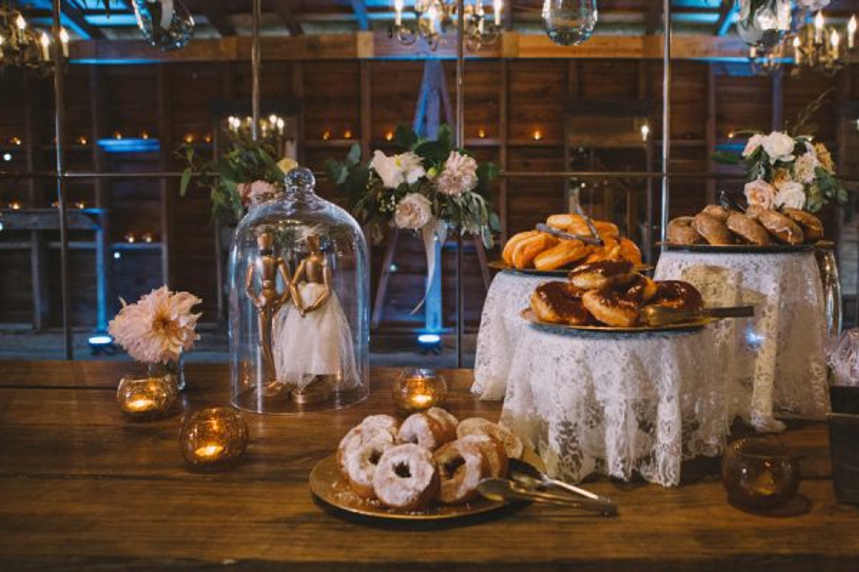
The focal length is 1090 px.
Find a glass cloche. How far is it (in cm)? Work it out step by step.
Location: (298, 305)
Edges: (298, 411), (301, 168)
Size in the image = √((301 - 298)² + (411 - 168)²) = 243 px
Actual size ≈ 41.8 cm
Distance = focal length · actual size / size in the image = 1090 · 41.8 / 243 = 187.5 cm
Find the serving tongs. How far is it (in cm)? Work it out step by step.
Location: (690, 315)
Edges: (640, 316), (753, 311)
Size in the image = √((753 - 640)² + (316 - 311)²) = 113 px
Actual size ≈ 15.7 cm
Distance = focal length · actual size / size in the image = 1090 · 15.7 / 113 = 151.4 cm
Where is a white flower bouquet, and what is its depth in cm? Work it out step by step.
Location: (418, 188)
Edges: (327, 173), (487, 198)
Size in the image = √((487 - 327)² + (198 - 173)²) = 162 px
Actual size ≈ 29.5 cm
Distance = focal length · actual size / size in the image = 1090 · 29.5 / 162 = 198.5 cm
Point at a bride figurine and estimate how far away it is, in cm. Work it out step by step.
Location: (314, 332)
Edges: (309, 232), (315, 402)
Size in the image = √((315 - 309)² + (402 - 232)²) = 170 px
Actual size ≈ 28.5 cm
Distance = focal length · actual size / size in the image = 1090 · 28.5 / 170 = 182.7 cm
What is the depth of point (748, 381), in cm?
173.1
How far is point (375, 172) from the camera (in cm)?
197.7
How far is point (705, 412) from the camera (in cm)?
153.6
